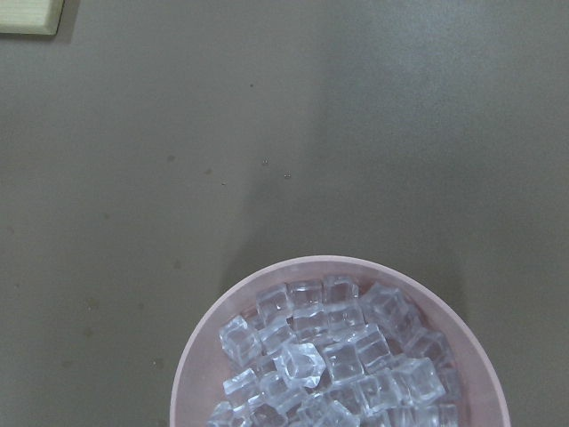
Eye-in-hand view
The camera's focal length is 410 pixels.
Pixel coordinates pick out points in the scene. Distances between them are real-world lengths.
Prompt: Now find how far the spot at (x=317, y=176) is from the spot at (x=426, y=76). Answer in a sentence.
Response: In the real scene, the spot at (x=426, y=76) and the spot at (x=317, y=176) are separated by 0.125 m, point to point.

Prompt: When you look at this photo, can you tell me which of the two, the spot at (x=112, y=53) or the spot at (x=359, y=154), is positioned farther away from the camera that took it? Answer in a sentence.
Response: Between the spot at (x=359, y=154) and the spot at (x=112, y=53), the one that lies farther from the camera is the spot at (x=112, y=53).

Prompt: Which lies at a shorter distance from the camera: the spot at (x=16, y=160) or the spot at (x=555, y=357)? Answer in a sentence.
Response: Of the spot at (x=16, y=160) and the spot at (x=555, y=357), the one in front from the camera's view is the spot at (x=555, y=357).

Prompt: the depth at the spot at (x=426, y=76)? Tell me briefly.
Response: The spot at (x=426, y=76) is at a depth of 0.351 m.

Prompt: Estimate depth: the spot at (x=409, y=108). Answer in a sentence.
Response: From the viewpoint of this photo, the spot at (x=409, y=108) is 0.351 m away.

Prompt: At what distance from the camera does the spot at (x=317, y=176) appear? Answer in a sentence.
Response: The range from the camera to the spot at (x=317, y=176) is 0.361 m.

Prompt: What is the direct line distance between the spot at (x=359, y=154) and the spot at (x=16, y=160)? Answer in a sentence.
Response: The direct distance between the spot at (x=359, y=154) and the spot at (x=16, y=160) works out to 0.356 m.

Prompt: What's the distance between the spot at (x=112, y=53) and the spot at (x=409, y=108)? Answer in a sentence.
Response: Going straight from the spot at (x=112, y=53) to the spot at (x=409, y=108) covers 0.302 m.

